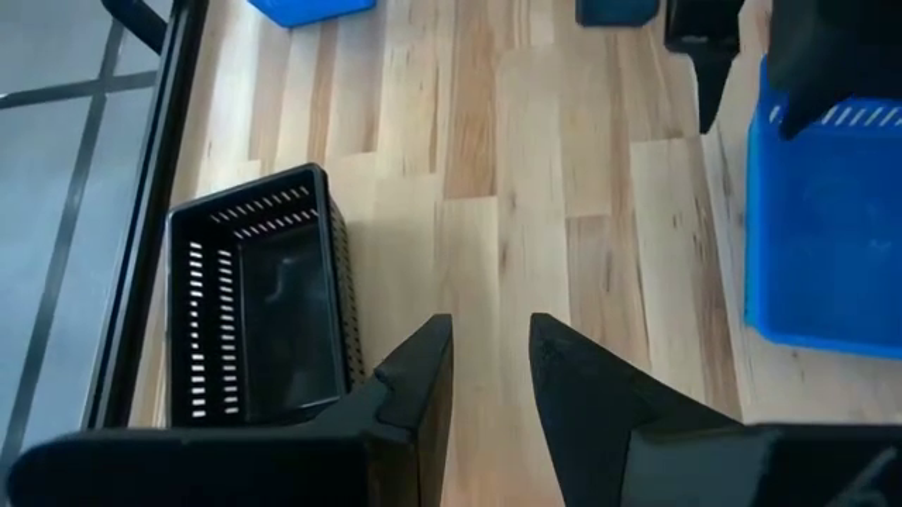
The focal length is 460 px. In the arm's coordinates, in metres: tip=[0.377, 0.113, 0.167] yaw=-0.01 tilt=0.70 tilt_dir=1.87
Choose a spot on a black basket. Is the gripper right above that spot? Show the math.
Black basket: pixel (255, 310)
Where the gripper would land: (547, 377)
Gap right in the picture ≈ -0.195 m
Gap up in the picture ≈ 0.048 m
Picture right, in the arm's axes = (cos(yaw), sin(yaw)) = (cos(-0.01), sin(-0.01)) = (1.000, -0.010)
Picture up, in the arm's axes = (-sin(yaw), cos(yaw)) = (0.010, 1.000)
Move = gap right × picture right + gap up × picture up = -0.195 × (1.000, -0.010) + 0.048 × (0.010, 1.000) = (-0.195, 0.050) m
Goal = tip + move = (0.377, 0.113) + (-0.195, 0.050) = (0.182, 0.163) m
Distance to move = √((-0.195)² + 0.050²) = 0.201 m
Lined up (within 0.02 m)? 0.201 ≥ 0.02, so no
